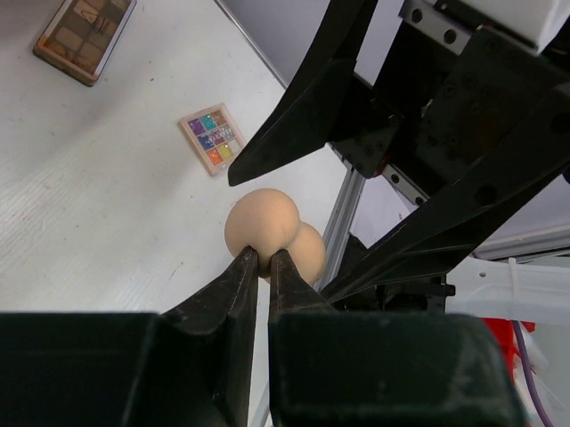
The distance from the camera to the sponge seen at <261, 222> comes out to 5.4 inches.
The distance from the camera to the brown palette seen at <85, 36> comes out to 13.0 inches.
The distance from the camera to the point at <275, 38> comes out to 22.1 inches.
